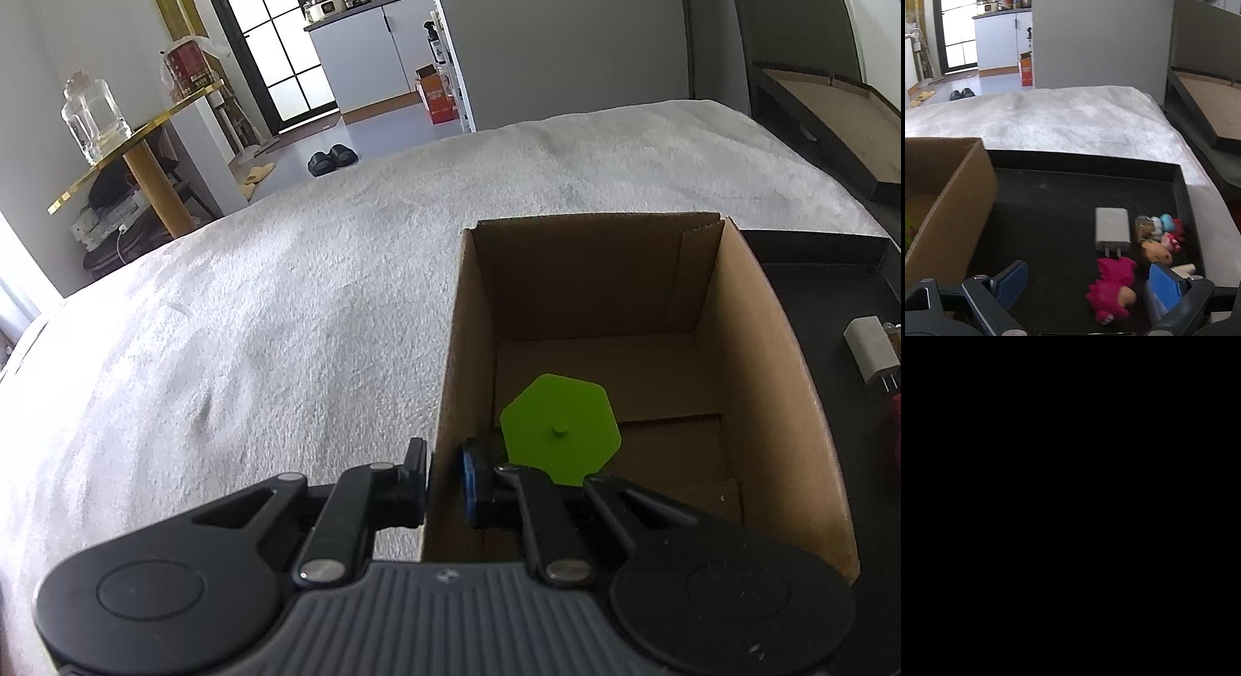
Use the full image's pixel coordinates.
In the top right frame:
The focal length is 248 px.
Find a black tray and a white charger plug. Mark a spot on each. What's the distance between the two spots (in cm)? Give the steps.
Black tray: at (1082, 172), depth ≈ 33.3 cm
White charger plug: at (1112, 230), depth ≈ 24.8 cm
Offset across the image ≈ 7.7 cm
Depth offset = 33.3 - 24.8 = 8.5 cm
Distance = √(offset across the image² + depth offset²) = √(7.7² + 8.5²) = 11.5 cm
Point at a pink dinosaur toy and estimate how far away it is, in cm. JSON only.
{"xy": [1113, 290], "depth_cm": 19.2}
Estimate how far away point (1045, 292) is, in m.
0.213
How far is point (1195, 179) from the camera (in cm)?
33.3
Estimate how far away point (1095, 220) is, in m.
0.278
